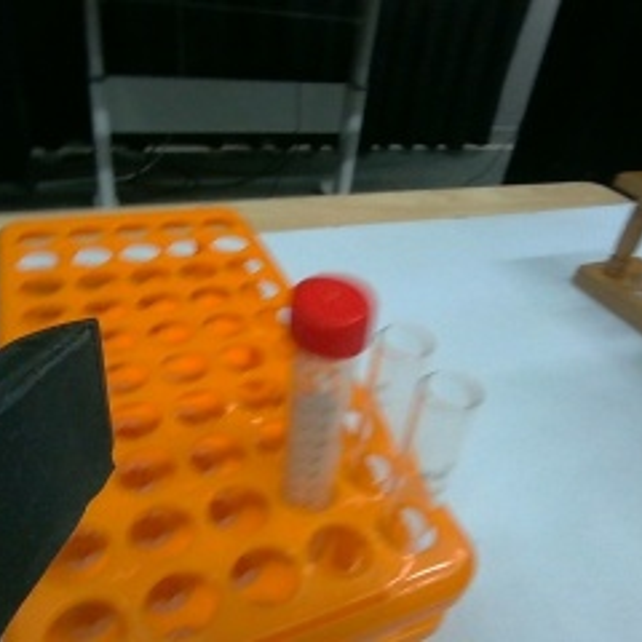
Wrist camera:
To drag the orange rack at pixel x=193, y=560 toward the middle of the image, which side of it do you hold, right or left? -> Right
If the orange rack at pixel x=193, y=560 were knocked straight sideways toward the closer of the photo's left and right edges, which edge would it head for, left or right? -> Left
